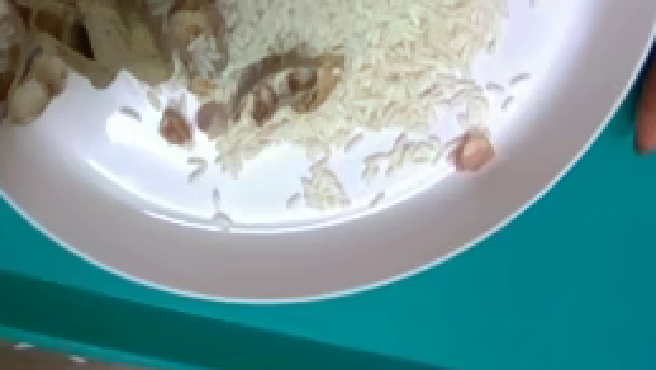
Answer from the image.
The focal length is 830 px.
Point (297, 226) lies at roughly 0.258 meters from the camera.
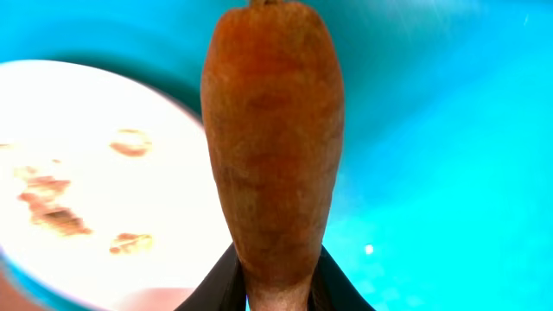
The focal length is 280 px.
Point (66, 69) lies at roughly 0.143 meters from the camera.
